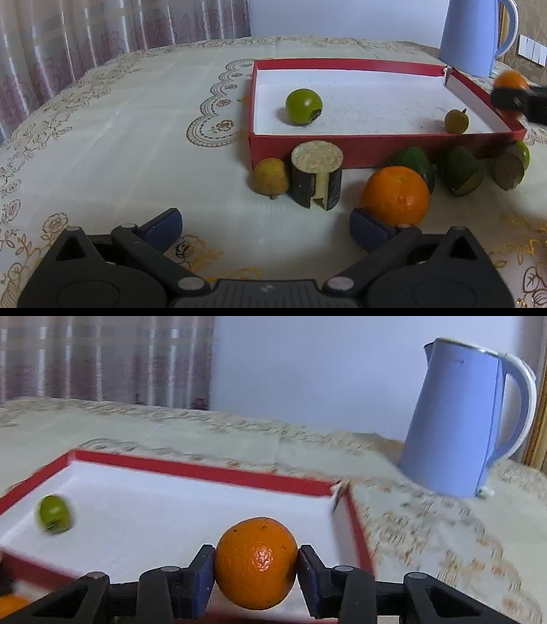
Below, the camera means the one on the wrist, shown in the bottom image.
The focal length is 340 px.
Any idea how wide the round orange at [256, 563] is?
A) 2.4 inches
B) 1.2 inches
B) 1.2 inches
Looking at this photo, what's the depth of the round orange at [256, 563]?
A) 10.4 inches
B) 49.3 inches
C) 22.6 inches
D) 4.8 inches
D) 4.8 inches
